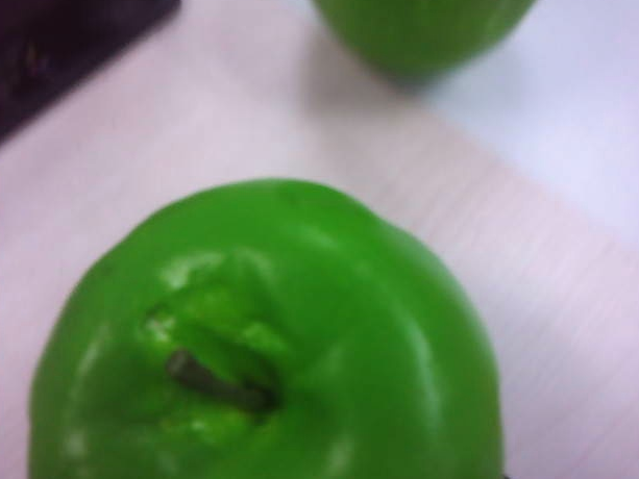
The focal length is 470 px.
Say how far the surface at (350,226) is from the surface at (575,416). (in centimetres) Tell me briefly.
The surface at (350,226) and the surface at (575,416) are 10.6 cm apart.
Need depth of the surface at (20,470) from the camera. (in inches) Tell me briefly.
The surface at (20,470) appears at a camera distance of 5.3 in.
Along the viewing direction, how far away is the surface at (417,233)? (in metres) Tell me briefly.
The surface at (417,233) has a depth from the camera of 0.157 m.
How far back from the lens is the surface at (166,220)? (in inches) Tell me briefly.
The z-distance from the camera to the surface at (166,220) is 3.5 in.
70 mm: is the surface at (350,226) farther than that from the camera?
yep
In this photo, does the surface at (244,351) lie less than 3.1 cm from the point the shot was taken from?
nope
